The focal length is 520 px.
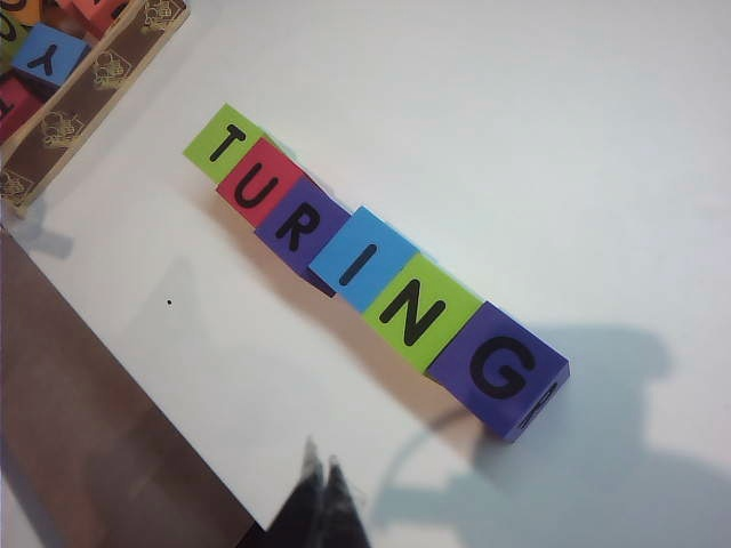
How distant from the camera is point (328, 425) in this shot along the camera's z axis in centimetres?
33.7

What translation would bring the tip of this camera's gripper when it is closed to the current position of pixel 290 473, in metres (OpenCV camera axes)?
(-0.044, 0.092, 0.240)

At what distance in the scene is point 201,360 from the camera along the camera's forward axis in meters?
0.39

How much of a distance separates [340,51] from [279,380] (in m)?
0.27

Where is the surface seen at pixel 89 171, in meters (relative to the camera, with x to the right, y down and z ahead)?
(-0.272, -0.097, 0.502)

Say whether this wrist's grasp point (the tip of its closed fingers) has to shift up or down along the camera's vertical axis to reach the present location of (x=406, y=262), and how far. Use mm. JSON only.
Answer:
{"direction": "up", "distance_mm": 43}

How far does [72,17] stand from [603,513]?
61.7 centimetres

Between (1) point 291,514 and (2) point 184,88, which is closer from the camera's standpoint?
(1) point 291,514

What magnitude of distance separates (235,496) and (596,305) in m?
0.26

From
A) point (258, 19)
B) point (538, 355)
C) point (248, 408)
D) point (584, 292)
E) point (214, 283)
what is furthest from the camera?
point (258, 19)

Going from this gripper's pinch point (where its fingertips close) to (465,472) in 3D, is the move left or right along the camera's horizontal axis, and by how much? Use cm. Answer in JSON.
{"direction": "right", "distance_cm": 6.2}

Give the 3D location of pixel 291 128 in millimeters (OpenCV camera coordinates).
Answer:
(-66, -119, 429)

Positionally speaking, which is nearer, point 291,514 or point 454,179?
point 291,514

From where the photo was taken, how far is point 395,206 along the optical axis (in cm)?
37.2

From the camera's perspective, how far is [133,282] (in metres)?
0.44

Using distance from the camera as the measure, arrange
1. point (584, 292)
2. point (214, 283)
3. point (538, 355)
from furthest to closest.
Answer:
point (214, 283) → point (584, 292) → point (538, 355)

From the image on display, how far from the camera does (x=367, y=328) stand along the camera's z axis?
1.144ft

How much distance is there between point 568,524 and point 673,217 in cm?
18.2

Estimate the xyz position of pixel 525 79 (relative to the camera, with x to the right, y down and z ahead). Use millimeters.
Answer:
(108, -136, 367)

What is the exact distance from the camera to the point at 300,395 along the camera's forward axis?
0.35m

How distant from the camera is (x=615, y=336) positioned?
0.965ft

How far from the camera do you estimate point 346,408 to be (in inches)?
13.24

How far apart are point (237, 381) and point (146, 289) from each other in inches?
4.87

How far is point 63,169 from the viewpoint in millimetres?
518

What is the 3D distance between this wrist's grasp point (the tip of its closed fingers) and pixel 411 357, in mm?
186

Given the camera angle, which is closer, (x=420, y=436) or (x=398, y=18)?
(x=420, y=436)

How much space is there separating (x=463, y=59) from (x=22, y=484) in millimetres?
492
